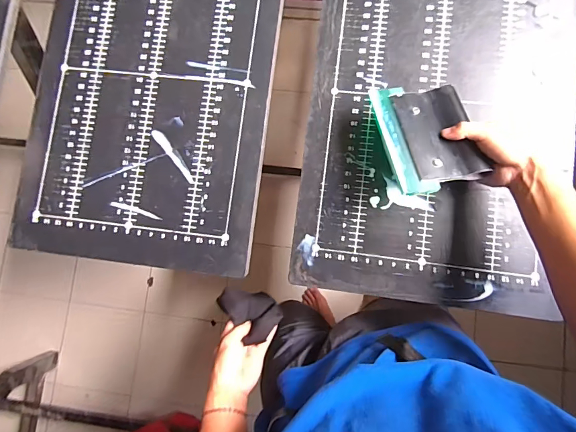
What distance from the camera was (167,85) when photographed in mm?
619

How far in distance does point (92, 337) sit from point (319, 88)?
1532 millimetres

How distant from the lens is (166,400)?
1.671 meters

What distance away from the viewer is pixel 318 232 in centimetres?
57.8

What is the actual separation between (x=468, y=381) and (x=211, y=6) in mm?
647

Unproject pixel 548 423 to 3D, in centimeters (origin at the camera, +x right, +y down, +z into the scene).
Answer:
(20.6, 16.2, 29.8)

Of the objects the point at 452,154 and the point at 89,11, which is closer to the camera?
the point at 452,154

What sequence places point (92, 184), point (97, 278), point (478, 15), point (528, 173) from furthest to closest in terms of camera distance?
point (97, 278), point (92, 184), point (478, 15), point (528, 173)

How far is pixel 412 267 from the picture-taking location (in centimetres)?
55.5

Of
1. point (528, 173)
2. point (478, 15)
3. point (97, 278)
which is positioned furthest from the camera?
point (97, 278)

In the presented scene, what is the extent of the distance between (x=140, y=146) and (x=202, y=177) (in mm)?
119

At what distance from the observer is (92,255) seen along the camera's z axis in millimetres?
638

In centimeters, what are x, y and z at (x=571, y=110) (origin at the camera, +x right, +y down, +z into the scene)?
(42.8, -16.1, 52.0)

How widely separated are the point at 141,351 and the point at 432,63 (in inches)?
61.68

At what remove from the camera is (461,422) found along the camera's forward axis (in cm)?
33.2

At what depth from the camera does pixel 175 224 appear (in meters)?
0.612

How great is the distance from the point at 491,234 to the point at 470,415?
0.289 metres

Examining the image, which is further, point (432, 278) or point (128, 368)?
point (128, 368)

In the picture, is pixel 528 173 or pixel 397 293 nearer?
pixel 528 173

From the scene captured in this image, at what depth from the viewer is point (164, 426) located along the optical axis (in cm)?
142.4

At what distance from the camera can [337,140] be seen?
578 millimetres

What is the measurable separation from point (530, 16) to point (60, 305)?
1.895 m

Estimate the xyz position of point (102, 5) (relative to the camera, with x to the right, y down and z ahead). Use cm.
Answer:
(-32.3, -37.4, 64.3)
